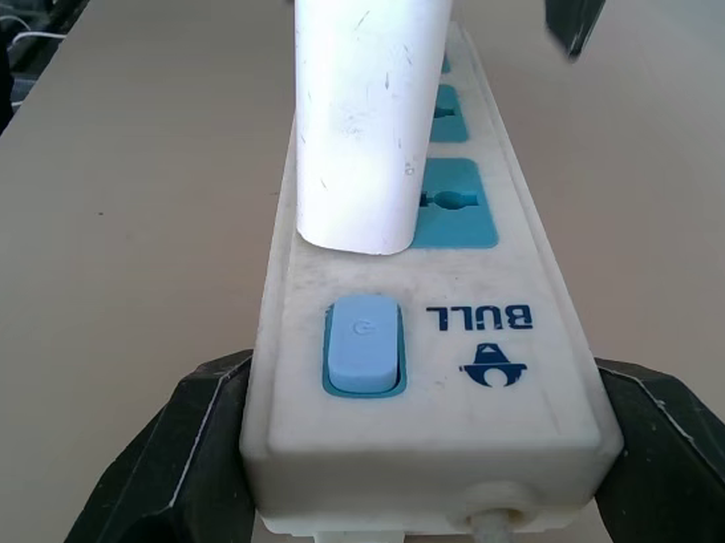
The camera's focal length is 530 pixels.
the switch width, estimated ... 0.5 inches.
